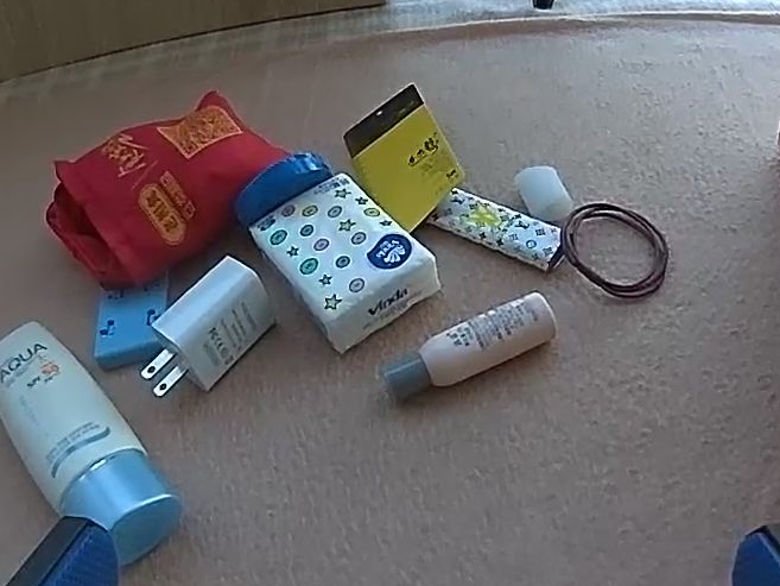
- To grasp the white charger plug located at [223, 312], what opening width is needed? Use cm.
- 3.6 cm
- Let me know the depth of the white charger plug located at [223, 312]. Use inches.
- 11.7 in
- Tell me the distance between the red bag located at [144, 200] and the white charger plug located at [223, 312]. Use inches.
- 3.4 in
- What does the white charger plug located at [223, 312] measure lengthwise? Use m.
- 0.062 m
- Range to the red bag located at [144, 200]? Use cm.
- 33.6 cm
